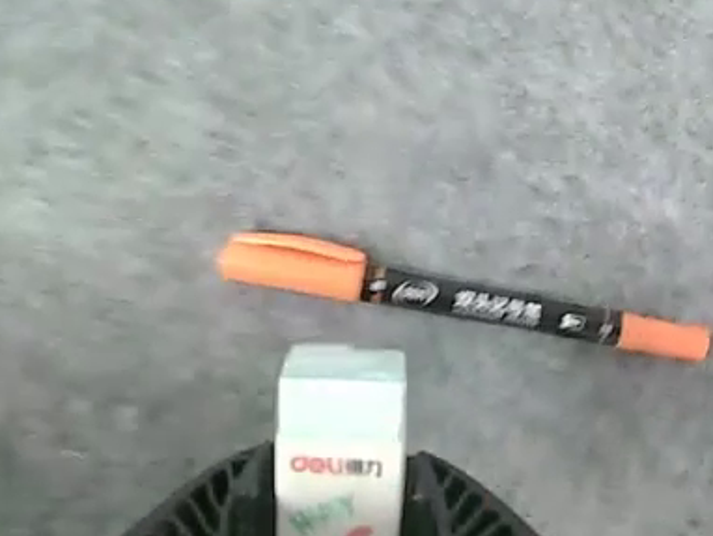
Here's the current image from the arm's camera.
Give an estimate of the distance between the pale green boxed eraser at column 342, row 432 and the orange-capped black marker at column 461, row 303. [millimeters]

118 mm

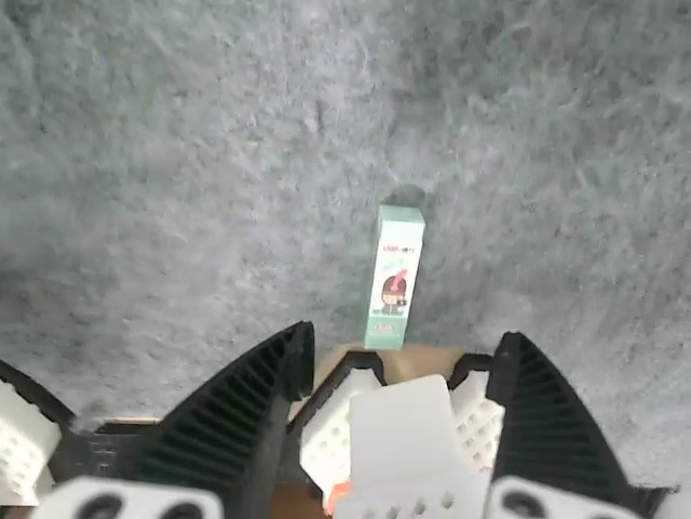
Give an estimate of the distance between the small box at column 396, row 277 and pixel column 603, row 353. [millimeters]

110 mm

